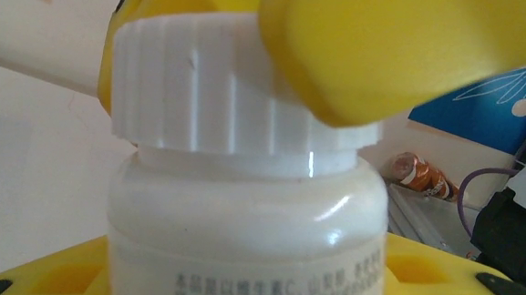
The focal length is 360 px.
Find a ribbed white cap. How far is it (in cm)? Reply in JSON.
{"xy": [199, 87], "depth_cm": 5.6}
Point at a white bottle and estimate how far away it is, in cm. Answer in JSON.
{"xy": [247, 208], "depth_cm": 5.4}
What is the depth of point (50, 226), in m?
0.32
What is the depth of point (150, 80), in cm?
6.0
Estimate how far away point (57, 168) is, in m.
0.39
